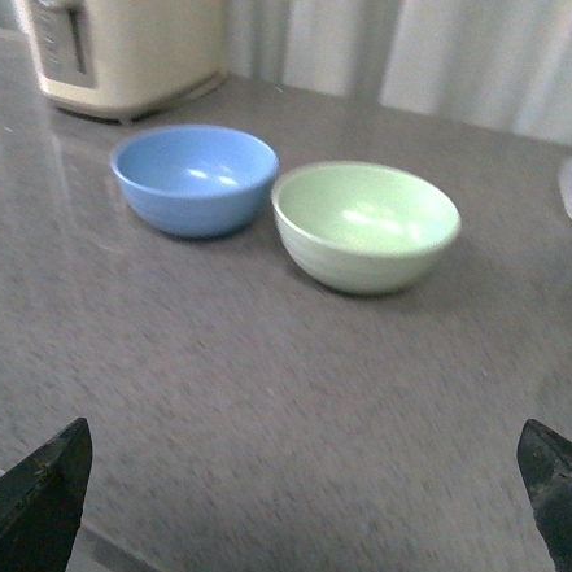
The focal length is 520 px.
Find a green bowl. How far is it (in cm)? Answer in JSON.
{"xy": [366, 227], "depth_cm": 43.4}
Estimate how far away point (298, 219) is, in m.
0.409
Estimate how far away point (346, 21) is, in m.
0.677
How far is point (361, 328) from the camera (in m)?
0.353
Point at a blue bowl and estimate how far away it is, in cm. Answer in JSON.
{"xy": [196, 180], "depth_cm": 47.8}
